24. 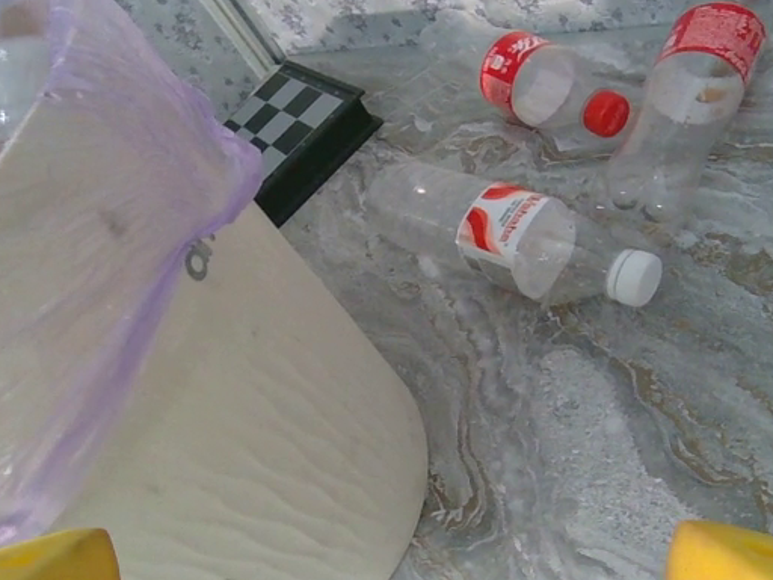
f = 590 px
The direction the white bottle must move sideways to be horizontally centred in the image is left.
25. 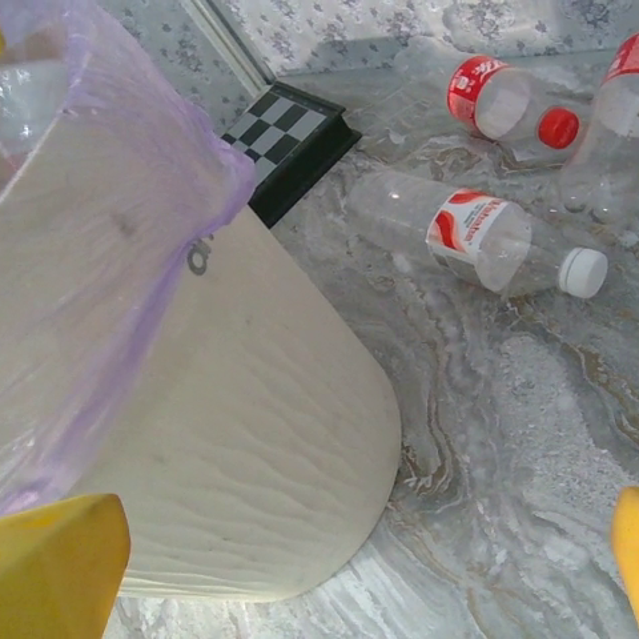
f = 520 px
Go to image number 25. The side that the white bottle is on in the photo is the right.
